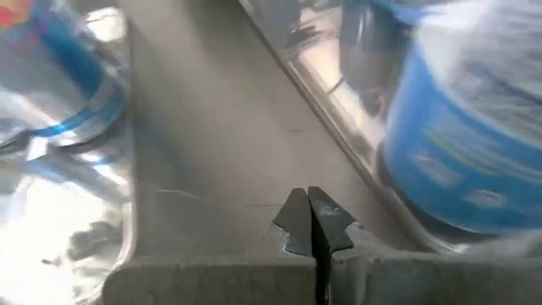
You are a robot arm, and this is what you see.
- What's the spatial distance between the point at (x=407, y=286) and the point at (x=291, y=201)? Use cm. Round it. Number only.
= 6
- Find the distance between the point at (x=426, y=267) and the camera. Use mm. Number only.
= 35
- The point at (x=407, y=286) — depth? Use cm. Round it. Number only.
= 4
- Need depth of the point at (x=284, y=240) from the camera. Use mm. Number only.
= 66
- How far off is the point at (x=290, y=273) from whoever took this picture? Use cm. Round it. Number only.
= 3
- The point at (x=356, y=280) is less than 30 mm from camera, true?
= No.
